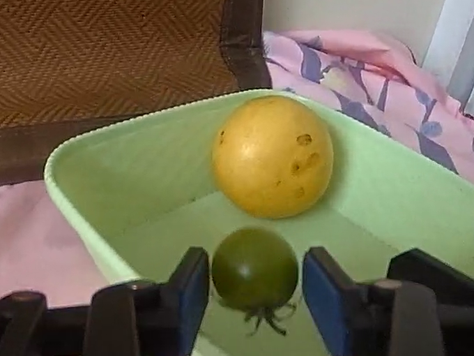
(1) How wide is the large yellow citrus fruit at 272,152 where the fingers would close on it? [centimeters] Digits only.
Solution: 6.4
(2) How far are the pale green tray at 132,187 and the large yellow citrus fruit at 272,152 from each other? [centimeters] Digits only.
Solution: 7.2
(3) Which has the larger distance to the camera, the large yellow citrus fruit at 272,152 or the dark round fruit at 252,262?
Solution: large yellow citrus fruit
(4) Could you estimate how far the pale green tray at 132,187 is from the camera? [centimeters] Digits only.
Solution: 25.4
